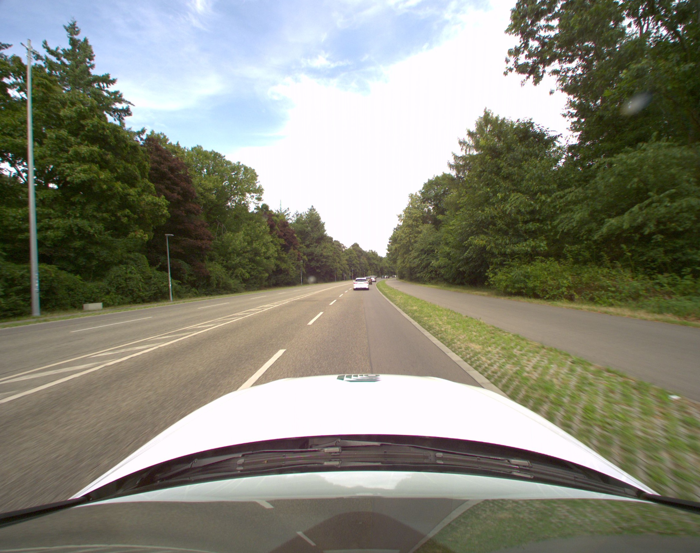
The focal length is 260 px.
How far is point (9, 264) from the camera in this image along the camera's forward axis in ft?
42.0

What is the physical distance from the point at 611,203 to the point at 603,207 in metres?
0.31

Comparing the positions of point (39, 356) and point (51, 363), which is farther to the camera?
point (39, 356)

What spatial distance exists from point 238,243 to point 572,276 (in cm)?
3148

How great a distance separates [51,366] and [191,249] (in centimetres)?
2409

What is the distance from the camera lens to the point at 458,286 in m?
25.2

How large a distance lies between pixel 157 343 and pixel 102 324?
4942 millimetres

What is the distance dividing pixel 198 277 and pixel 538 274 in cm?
2830

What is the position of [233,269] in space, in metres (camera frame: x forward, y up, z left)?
(33.30, 0.68, 15.49)

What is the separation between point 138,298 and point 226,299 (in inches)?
247

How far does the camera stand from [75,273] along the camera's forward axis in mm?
17886

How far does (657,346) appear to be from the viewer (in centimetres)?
476

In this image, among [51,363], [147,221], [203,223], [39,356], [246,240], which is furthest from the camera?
[246,240]

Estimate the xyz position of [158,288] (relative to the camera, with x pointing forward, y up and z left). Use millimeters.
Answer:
(20636, -1025, 15473)

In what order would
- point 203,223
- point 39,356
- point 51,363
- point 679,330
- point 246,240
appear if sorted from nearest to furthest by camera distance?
point 51,363 < point 39,356 < point 679,330 < point 203,223 < point 246,240

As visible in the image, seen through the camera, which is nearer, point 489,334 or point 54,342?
point 489,334

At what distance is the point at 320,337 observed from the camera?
660cm

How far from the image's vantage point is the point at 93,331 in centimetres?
793

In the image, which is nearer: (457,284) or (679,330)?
(679,330)

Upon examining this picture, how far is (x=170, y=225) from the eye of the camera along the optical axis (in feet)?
84.4

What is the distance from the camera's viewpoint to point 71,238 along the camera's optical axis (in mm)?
16017

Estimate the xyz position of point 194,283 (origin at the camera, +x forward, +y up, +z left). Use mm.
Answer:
(26844, -894, 16455)

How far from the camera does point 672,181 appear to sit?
30.6 ft
